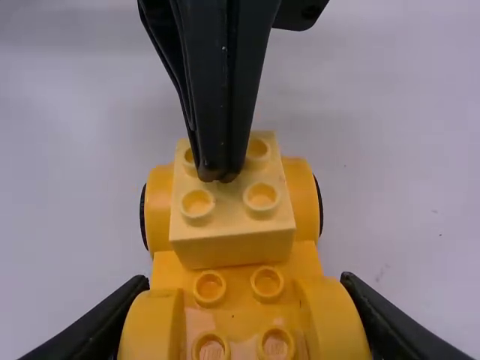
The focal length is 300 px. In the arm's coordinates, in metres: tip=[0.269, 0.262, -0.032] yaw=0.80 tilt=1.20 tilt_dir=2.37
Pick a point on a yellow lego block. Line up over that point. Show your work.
Yellow lego block: at (237, 223)
Spot straight below the gripper: (243, 291)
Gap right in the image ≈ -0.001 m
Gap up in the image ≈ 0.006 m
Image right, in the arm's axes = (cos(yaw), sin(yaw)) = (cos(0.80), sin(0.80)) = (0.697, 0.717)
Image up, in the arm's axes = (-sin(yaw), cos(yaw)) = (-0.717, 0.697)
Move = gap right × image right + gap up × image up = -0.001 × (0.697, 0.717) + 0.006 × (-0.717, 0.697) = (-0.005, 0.003) m
New position = tip + move = (0.269, 0.262) + (-0.005, 0.003) = (0.264, 0.265) m
Distance to move = √((-0.005)² + 0.003²) = 0.006 m
Already lined up (within 0.02 m)? 0.006 < 0.02, so yes
